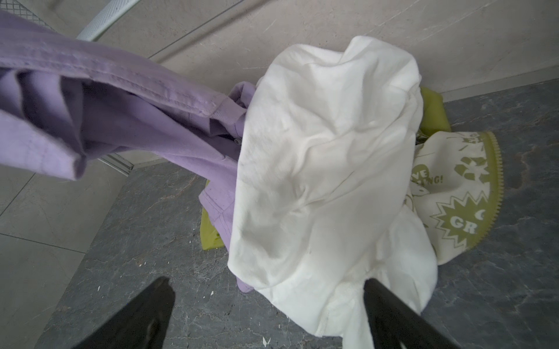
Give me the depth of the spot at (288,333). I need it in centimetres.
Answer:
That's 24.7 centimetres.
